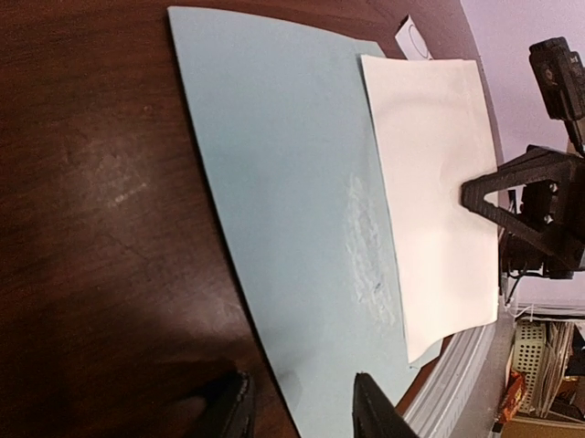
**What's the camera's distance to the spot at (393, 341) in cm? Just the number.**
16.3

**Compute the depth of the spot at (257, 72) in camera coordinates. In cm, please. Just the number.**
10.2

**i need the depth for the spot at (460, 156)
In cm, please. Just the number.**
17.1

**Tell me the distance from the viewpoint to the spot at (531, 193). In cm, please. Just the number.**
17.0

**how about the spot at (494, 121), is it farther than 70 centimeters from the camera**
nope

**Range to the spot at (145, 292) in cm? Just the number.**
7.4

